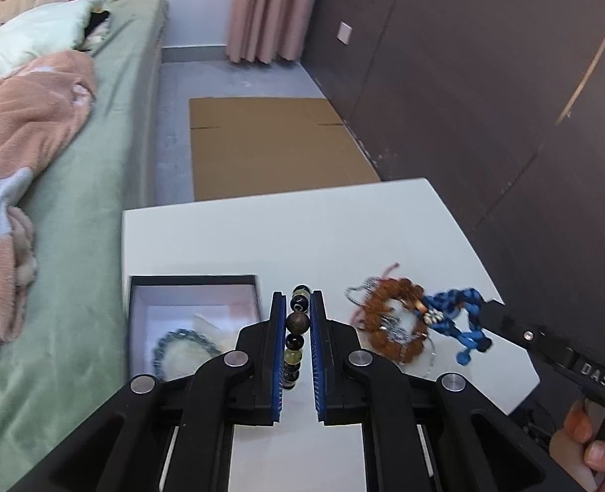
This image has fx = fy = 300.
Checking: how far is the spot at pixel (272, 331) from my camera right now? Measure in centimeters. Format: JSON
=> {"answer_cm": 9.6}
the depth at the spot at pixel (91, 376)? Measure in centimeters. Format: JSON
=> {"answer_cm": 20.9}
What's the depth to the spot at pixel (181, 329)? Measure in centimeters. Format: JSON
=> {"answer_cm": 25.0}
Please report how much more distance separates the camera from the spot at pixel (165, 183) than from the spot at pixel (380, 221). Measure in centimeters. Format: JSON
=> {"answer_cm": 52.3}
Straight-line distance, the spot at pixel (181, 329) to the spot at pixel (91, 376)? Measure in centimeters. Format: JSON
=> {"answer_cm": 10.4}
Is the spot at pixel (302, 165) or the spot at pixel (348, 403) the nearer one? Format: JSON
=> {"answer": "spot at pixel (348, 403)"}
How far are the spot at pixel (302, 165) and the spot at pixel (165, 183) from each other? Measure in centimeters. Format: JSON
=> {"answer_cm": 49.9}
